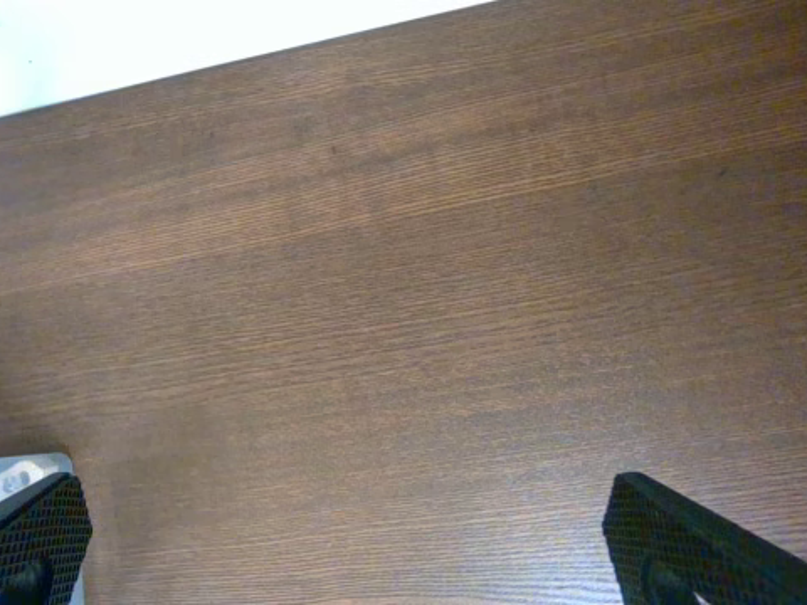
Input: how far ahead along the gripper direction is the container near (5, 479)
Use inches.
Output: Roughly 7.4 inches.
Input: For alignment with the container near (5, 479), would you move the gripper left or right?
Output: My answer: left.
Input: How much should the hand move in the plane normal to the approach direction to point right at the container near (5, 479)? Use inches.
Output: The gripper should go 8.3 inches to the left and 6.7 inches down.
